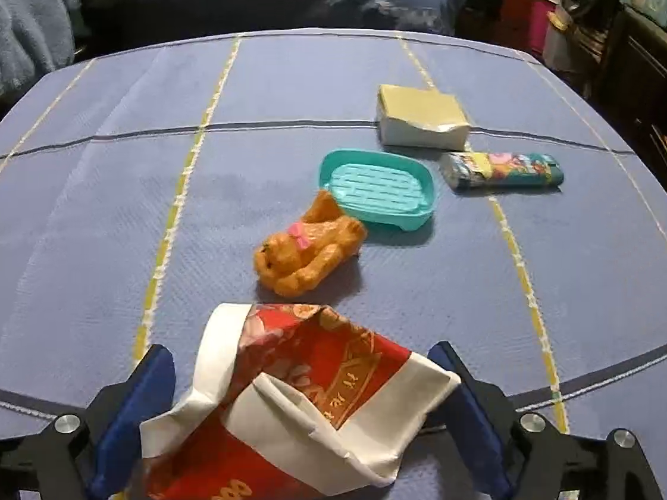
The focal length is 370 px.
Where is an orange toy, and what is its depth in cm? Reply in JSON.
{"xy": [310, 251], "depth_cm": 12.6}
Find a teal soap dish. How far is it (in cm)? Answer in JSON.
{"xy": [378, 188], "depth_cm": 15.9}
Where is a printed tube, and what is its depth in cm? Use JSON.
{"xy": [503, 174], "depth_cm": 16.7}
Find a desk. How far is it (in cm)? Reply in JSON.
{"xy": [6, 257], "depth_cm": 14.5}
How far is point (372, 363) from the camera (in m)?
0.09
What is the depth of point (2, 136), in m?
0.22
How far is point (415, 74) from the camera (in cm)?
25.4
